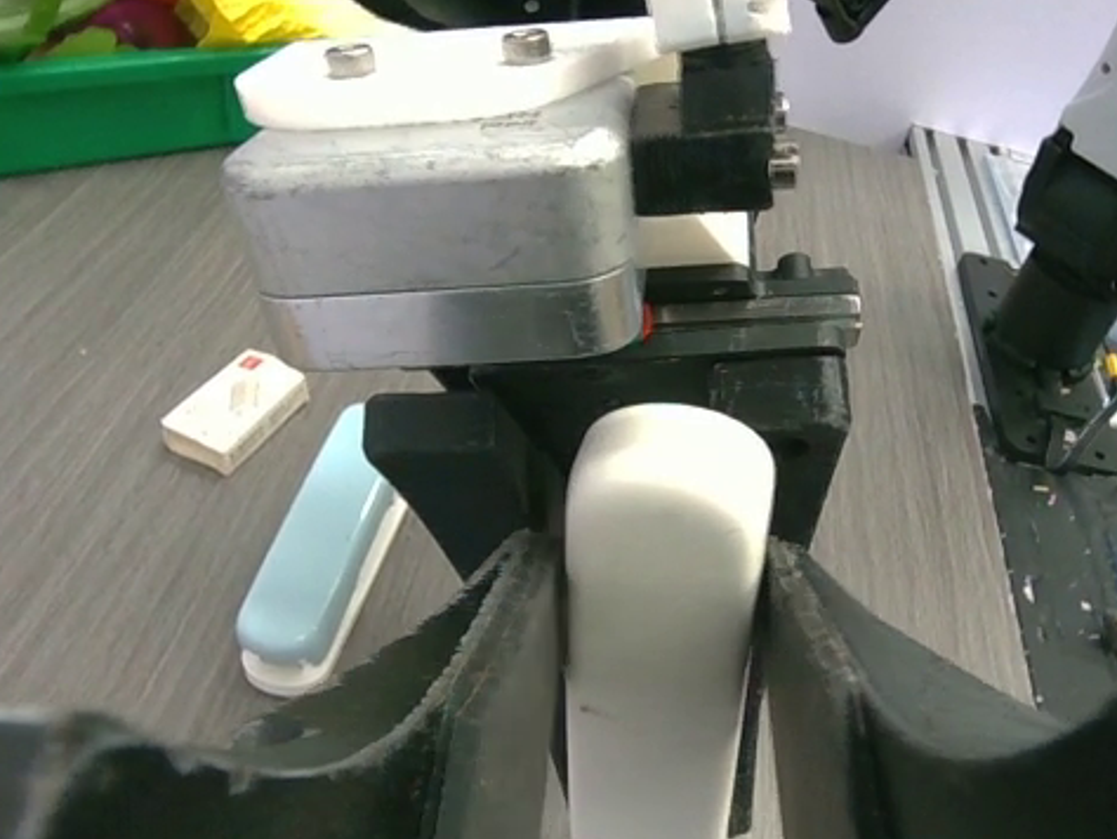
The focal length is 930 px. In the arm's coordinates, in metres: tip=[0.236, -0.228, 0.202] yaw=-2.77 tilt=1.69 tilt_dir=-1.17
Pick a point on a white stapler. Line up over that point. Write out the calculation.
White stapler: pixel (646, 675)
Where the gripper would land: (662, 556)
Gap right in the picture: about -0.001 m
Gap up in the picture: about -0.020 m
Picture right, in the arm's axes = (cos(yaw), sin(yaw)) = (cos(-2.77), sin(-2.77)) = (-0.932, -0.363)
Picture up, in the arm's axes = (-sin(yaw), cos(yaw)) = (0.363, -0.932)
Move = gap right * picture right + gap up * picture up = -0.001 * (-0.932, -0.363) + (-0.020) * (0.363, -0.932) = (-0.006, 0.019) m
Goal = tip + move = (0.236, -0.228) + (-0.006, 0.019) = (0.230, -0.209) m
Length of the move = sqrt((-0.006)^2 + 0.019^2) = 0.01992 m
Already lined up (within 0.02 m)? 0.01992 < 0.02, so yes
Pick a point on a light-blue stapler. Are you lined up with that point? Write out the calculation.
Light-blue stapler: pixel (319, 571)
Where the gripper would land: (662, 556)
Gap right in the picture: about -0.092 m
Gap up in the picture: about 0.099 m
Picture right, in the arm's axes = (cos(yaw), sin(yaw)) = (cos(-2.77), sin(-2.77)) = (-0.932, -0.363)
Picture up, in the arm's axes = (-sin(yaw), cos(yaw)) = (0.363, -0.932)
Move = gap right * picture right + gap up * picture up = -0.092 * (-0.932, -0.363) + 0.099 * (0.363, -0.932) = (0.122, -0.059) m
Goal = tip + move = (0.236, -0.228) + (0.122, -0.059) = (0.358, -0.287) m
Length of the move = sqrt(0.122^2 + (-0.059)^2) = 0.136 m
Lined up (within 0.02 m)? 0.136 >= 0.02, so no
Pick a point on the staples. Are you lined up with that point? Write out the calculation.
Staples: pixel (234, 408)
Where the gripper would land: (662, 556)
Gap right in the picture: about -0.153 m
Gap up in the picture: about 0.192 m
Picture right, in the arm's axes = (cos(yaw), sin(yaw)) = (cos(-2.77), sin(-2.77)) = (-0.932, -0.363)
Picture up, in the arm's axes = (-sin(yaw), cos(yaw)) = (0.363, -0.932)
Move = gap right * picture right + gap up * picture up = -0.153 * (-0.932, -0.363) + 0.192 * (0.363, -0.932) = (0.212, -0.123) m
Goal = tip + move = (0.236, -0.228) + (0.212, -0.123) = (0.448, -0.351) m
Length of the move = sqrt(0.212^2 + (-0.123)^2) = 0.245 m
Lined up (within 0.02 m)? 0.245 >= 0.02, so no
